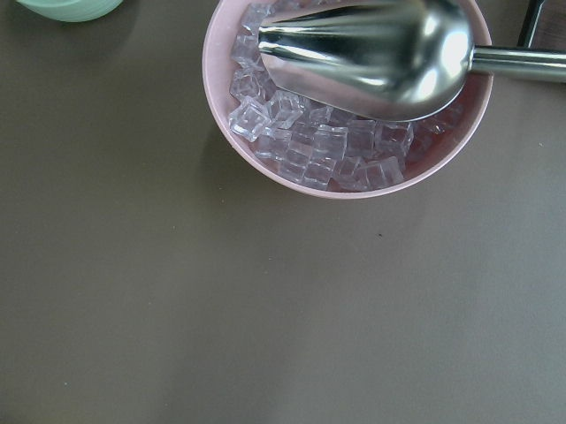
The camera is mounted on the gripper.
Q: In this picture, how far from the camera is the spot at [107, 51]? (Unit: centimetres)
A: 39.6 cm.
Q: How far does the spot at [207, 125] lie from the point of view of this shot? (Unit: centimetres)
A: 37.8 cm.
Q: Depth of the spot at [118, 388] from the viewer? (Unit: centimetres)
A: 33.9 cm.
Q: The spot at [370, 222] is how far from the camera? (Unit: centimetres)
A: 35.5 cm.
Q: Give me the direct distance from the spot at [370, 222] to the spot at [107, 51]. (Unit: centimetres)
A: 29.9 cm.
